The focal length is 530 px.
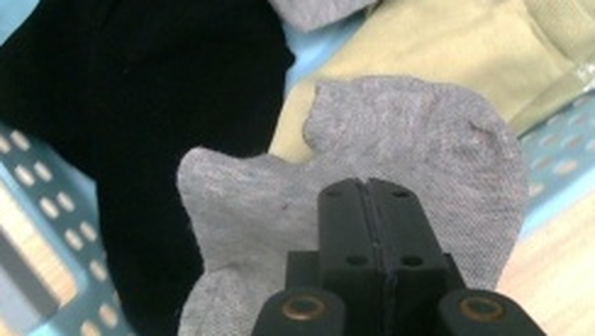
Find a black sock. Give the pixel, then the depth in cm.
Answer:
(149, 57), 22.3 cm

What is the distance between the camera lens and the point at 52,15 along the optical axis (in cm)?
21.6

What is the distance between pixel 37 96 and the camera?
0.208 meters

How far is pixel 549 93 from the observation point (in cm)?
22.7

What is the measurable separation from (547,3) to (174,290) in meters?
0.197

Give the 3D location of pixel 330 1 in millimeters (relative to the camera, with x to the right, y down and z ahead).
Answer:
(14, -69, 222)

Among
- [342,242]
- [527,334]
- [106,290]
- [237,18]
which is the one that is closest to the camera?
[527,334]

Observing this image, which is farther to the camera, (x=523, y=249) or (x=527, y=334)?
(x=523, y=249)

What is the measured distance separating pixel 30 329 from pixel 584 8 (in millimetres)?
238

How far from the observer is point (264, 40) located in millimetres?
229

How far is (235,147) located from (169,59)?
1.80 inches

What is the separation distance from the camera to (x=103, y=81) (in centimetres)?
22.1

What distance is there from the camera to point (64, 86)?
0.712 feet

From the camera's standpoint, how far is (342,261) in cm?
8.1

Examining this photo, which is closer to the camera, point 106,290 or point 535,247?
point 106,290

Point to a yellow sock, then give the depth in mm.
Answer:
[513, 32], 227 mm

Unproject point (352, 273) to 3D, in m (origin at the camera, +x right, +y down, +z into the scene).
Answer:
(0.008, 0.016, 0.079)

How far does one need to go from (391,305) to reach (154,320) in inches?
5.70

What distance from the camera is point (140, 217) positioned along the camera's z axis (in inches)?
8.91
